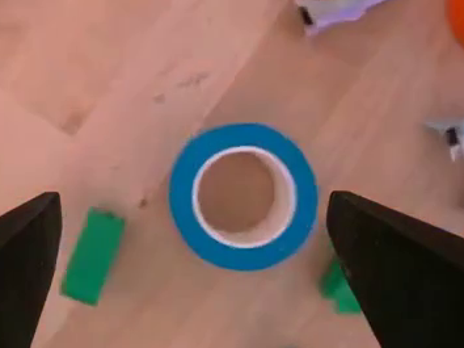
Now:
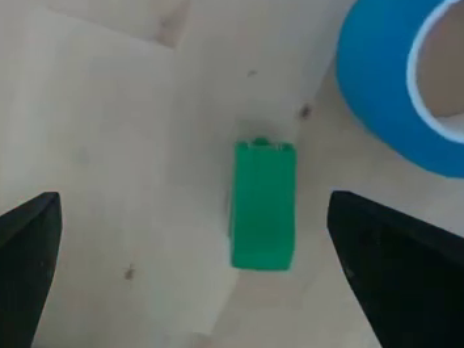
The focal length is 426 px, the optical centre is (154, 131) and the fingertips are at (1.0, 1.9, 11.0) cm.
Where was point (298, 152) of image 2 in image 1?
[127, 226]
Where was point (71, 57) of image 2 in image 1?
[4, 122]
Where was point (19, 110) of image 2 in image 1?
out of view
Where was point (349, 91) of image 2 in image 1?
[171, 196]
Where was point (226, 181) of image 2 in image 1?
[79, 238]
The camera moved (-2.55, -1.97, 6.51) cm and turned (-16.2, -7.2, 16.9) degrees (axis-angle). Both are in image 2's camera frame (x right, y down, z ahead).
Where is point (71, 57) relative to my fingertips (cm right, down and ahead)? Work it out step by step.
Same point in image 1: (4, 122)
Lens distortion: small
Without the rotation = (4, 122) rotated by (16.2, 7.2, -16.9) degrees = (44, 39)
Parallax in x = 44 - 71 = -27 px
Pixels from centre = 44 - 154 = -110 px
Depth = (focal length · move right - pixels from centre · move ahead) / parallax = (426 · (-2.55) - (-110) · 6.51) / (-27) = (-1086.3 - (-716.1)) / (-27) = -370.2 / (-27) = 13.7 cm
Right of the camera = (x - centre x) · depth / focal length = (71 - 154) · 13.7 / 426 = -2.7 cm
Down from the camera = (y - centre y) · depth / focal length = (57 - 131) · 13.7 / 426 = -2.4 cm
From the fingertips = (right, down, depth) - fingertips = (-2.7, -2.4, 13.7) - (1.0, 1.9, 11.0) = (-3.7, -4.3, 2.7) cm
Is that point where the fingertips would close? no
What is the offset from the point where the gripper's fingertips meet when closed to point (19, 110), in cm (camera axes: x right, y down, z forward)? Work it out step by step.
Same point in image 1: out of view, so can't triangulate
Depth by eye ≈ 14.2 cm
Right of the camera = (x - centre x) · depth / focal length = (19 - 154) · 14.2 / 426 = -4.5 cm
Down from the camera = (y - centre y) · depth / focal length = (110 - 131) · 14.2 / 426 = -0.7 cm
From the fingertips = (right, down, depth) - fingertips = (-4.5, -0.7, 14.2) - (1.0, 1.9, 11.0) = (-5.5, -2.6, 3.2) cm
Is that point where the fingertips would close? no
